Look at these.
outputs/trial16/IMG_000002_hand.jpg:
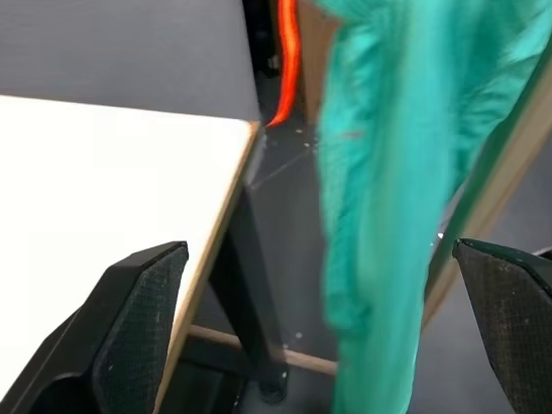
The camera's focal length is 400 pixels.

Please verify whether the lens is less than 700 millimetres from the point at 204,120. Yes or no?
yes
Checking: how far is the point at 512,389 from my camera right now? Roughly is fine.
about 80 millimetres
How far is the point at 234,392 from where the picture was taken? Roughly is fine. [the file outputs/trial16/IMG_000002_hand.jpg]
about 873 millimetres
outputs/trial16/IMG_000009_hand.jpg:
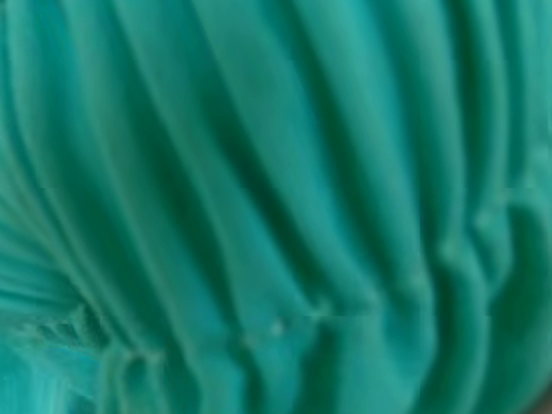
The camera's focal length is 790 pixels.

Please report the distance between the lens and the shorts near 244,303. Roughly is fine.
about 60 millimetres
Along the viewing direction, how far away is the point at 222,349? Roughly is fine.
about 60 millimetres
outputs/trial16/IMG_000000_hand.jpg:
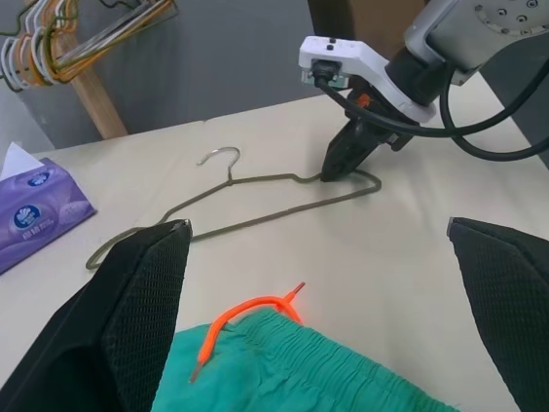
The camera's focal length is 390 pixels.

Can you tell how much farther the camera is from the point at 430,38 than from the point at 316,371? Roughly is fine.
about 73 millimetres
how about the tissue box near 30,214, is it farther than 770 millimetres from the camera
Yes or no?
no
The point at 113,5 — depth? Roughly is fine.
about 622 millimetres
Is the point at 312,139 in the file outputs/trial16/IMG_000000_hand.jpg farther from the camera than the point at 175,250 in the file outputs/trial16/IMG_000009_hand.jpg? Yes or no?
yes
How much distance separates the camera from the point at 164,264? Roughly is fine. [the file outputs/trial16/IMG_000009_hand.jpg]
about 60 millimetres
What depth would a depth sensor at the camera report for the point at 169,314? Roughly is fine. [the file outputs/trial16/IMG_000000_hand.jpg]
about 87 millimetres
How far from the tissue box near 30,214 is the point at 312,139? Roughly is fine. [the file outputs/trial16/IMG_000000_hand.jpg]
about 314 millimetres
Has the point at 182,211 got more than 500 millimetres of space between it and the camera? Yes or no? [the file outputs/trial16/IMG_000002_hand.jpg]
no
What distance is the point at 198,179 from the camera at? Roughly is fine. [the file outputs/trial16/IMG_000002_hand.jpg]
about 287 millimetres
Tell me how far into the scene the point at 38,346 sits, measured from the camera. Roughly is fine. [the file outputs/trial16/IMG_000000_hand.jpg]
about 61 millimetres
